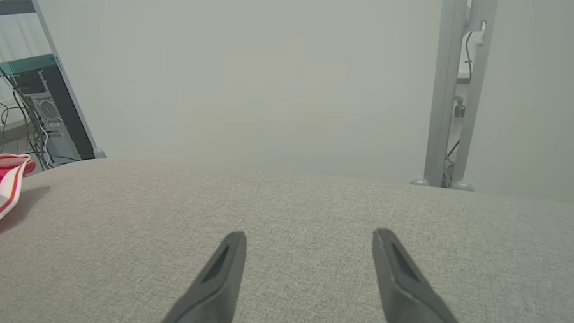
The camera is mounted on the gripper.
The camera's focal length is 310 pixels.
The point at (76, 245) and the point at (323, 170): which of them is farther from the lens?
The point at (323, 170).
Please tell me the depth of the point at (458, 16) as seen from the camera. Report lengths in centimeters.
47.3 centimetres.
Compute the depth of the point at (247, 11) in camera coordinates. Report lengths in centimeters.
61.7 centimetres.
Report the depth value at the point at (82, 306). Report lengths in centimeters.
18.5 centimetres.
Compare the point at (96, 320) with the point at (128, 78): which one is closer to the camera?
The point at (96, 320).
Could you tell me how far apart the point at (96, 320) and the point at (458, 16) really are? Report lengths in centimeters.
55.5 centimetres.
